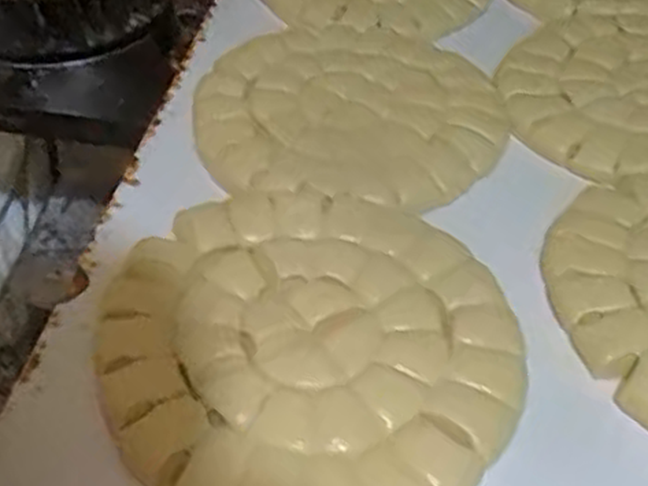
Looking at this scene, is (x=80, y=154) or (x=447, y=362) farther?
(x=80, y=154)

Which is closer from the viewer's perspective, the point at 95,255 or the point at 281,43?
the point at 95,255

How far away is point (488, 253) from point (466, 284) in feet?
0.18

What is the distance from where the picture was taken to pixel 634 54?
3.032ft

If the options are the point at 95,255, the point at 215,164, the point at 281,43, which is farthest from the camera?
the point at 281,43

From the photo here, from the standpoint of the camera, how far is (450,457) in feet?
1.87

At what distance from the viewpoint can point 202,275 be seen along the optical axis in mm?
675

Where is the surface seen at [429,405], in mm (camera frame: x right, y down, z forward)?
(78, 120, 596)

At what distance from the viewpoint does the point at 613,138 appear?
81.7cm

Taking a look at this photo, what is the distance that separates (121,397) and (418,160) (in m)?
0.36

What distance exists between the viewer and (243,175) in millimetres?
763

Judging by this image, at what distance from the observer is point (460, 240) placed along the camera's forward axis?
28.77 inches

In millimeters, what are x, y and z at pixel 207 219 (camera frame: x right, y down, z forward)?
(-106, -21, 729)

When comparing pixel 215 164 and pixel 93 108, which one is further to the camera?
pixel 93 108

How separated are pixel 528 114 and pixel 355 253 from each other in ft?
0.96

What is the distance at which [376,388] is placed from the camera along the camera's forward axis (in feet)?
1.98

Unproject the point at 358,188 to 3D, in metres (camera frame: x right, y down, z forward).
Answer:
(0.032, -0.051, 0.748)

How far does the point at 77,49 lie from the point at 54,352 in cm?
49.2

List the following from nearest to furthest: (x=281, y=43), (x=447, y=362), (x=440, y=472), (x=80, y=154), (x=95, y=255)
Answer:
(x=440, y=472)
(x=447, y=362)
(x=95, y=255)
(x=281, y=43)
(x=80, y=154)

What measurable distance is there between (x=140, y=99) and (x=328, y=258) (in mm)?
437

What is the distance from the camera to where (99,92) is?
100.3 centimetres

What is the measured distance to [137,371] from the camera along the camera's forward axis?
60.6cm

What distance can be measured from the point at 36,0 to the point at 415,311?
641mm
